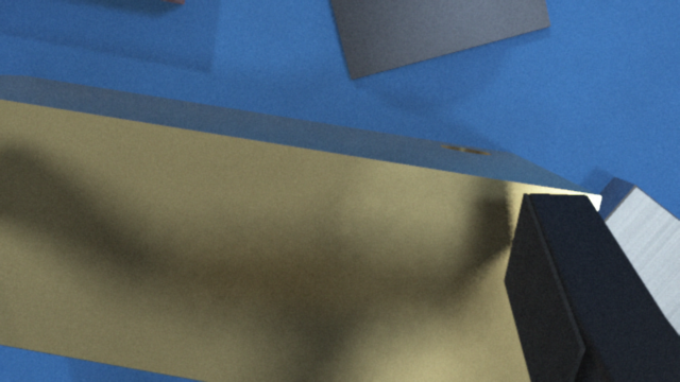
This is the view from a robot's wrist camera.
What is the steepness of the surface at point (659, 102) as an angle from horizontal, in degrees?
0
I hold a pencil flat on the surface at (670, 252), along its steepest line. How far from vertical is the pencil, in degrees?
90
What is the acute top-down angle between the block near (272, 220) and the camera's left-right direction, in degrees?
9
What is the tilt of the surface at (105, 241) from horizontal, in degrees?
0
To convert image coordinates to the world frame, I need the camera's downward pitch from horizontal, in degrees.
80
